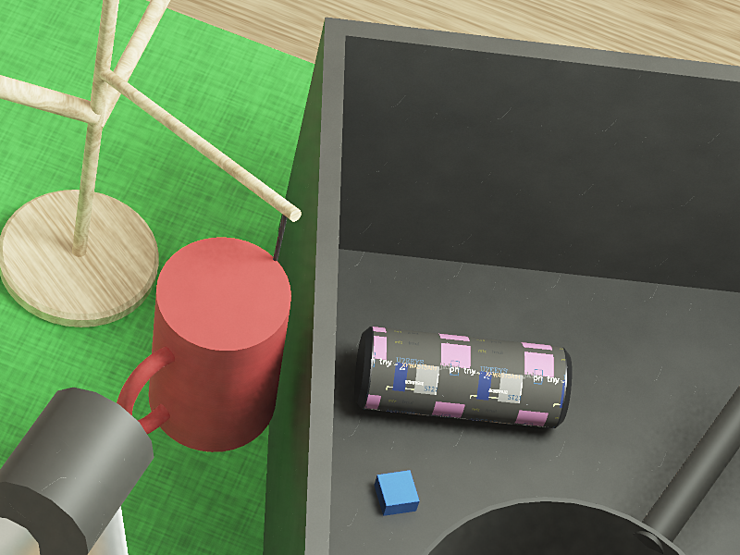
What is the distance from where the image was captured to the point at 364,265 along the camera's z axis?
1914 mm

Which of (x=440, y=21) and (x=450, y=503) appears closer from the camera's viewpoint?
(x=450, y=503)

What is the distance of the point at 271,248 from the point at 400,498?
0.214 metres

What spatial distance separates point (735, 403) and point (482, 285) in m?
0.248

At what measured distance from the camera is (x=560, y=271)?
1935mm

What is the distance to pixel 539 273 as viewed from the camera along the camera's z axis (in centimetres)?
193.4

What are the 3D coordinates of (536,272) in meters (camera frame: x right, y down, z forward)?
(0.113, -0.003, 1.934)

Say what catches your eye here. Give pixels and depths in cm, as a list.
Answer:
- can (462, 377): 181.5 cm

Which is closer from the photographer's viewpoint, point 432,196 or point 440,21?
point 432,196

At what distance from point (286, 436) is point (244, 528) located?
0.345ft

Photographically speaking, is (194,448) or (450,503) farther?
(450,503)

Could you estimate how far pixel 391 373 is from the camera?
1.810 m

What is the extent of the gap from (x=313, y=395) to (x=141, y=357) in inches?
11.28

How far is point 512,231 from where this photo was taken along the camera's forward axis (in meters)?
1.900

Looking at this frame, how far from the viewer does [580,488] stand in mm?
1838

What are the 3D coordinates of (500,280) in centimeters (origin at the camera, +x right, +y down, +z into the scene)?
(8.8, 0.2, 192.5)

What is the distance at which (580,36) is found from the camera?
3.054 metres

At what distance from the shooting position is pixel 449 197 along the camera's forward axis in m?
1.871
